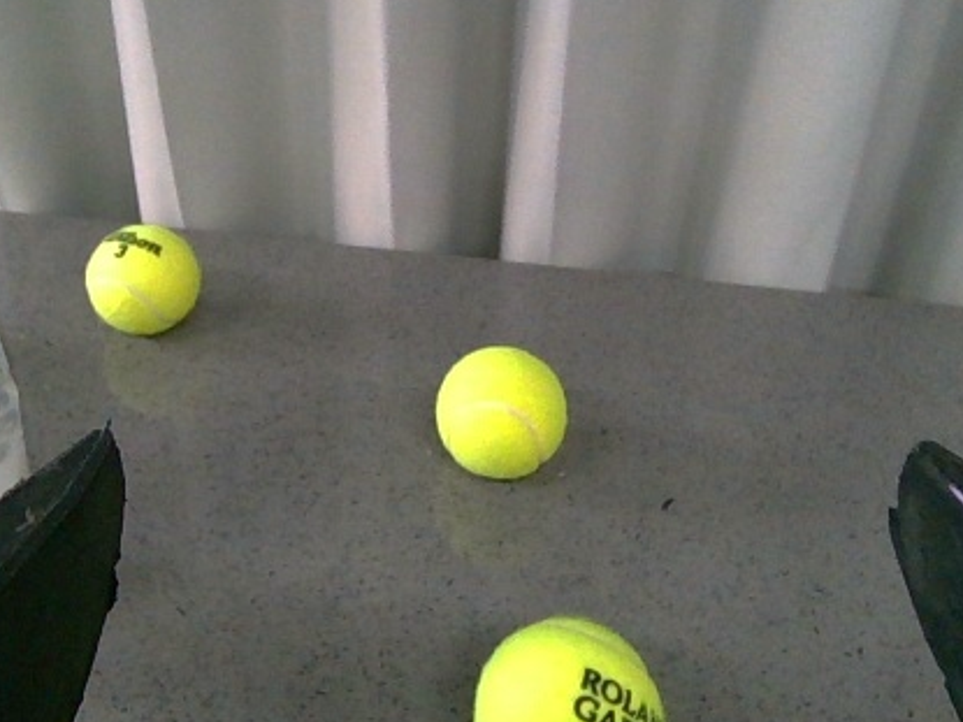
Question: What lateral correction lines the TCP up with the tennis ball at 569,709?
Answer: Right by 0.041 meters.

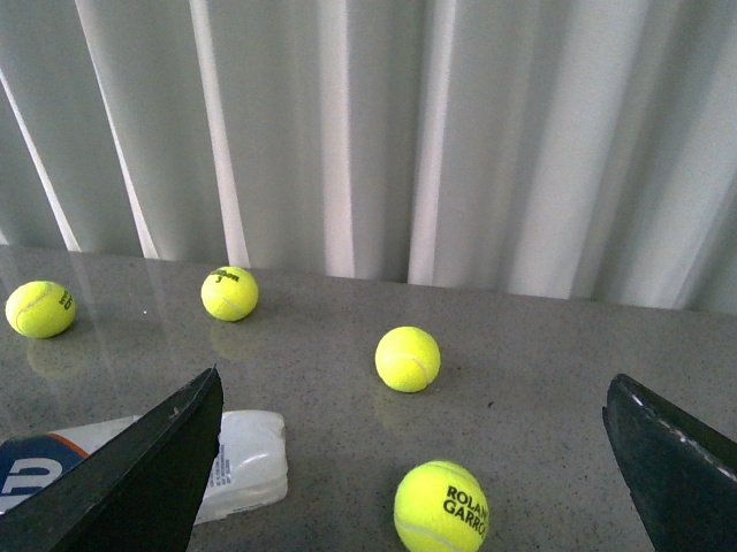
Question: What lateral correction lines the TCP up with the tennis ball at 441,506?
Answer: Right by 0.040 meters.

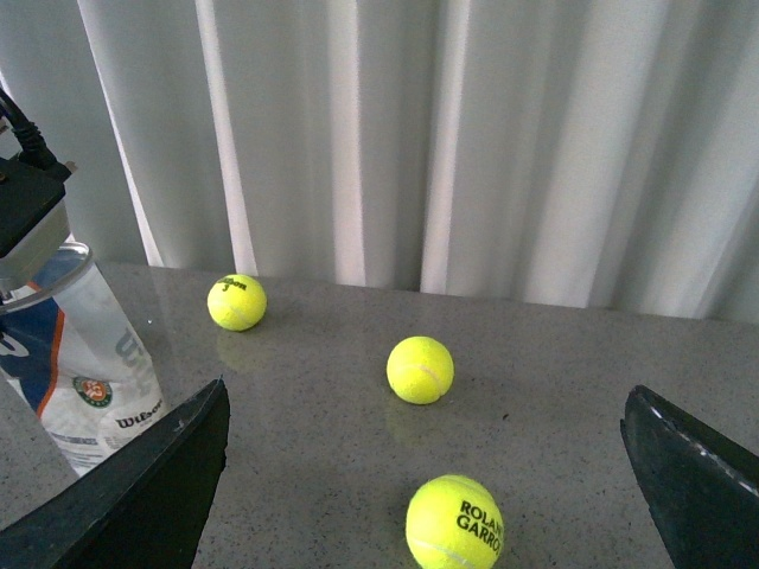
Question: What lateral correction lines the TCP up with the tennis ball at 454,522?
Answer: Right by 0.039 meters.

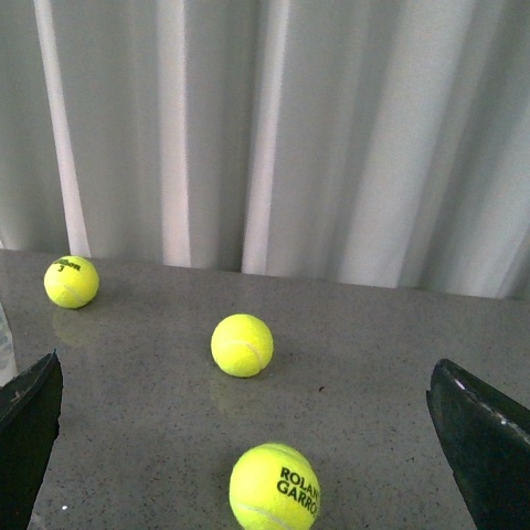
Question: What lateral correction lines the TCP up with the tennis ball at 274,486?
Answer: Right by 0.041 meters.

